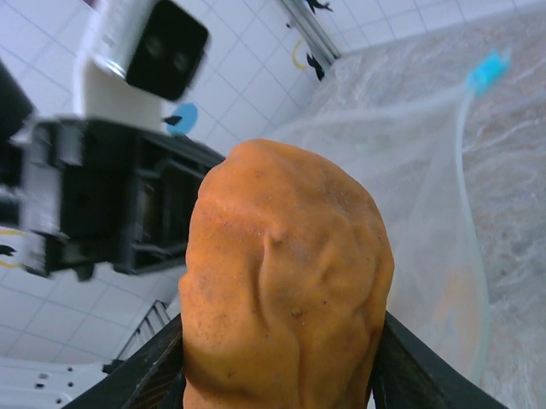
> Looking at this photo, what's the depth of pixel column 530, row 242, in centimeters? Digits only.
31.5
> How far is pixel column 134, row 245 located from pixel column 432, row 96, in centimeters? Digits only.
51.2
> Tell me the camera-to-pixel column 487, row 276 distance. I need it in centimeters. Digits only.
32.4
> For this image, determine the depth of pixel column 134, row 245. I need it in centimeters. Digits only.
14.5
